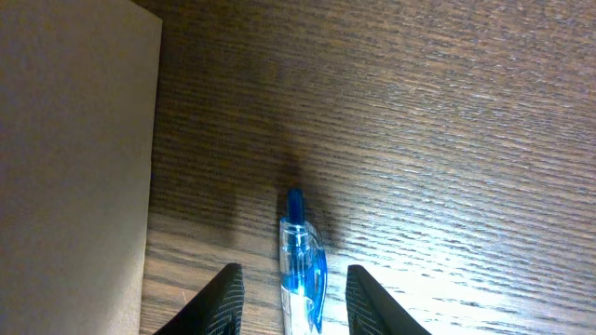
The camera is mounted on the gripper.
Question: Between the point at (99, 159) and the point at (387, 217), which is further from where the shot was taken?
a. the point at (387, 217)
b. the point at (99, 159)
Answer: a

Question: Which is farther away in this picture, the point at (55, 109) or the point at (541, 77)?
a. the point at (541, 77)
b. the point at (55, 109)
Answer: a

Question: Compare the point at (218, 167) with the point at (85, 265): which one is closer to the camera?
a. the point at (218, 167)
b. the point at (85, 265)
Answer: b

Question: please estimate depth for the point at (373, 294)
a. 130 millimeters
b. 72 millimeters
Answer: b

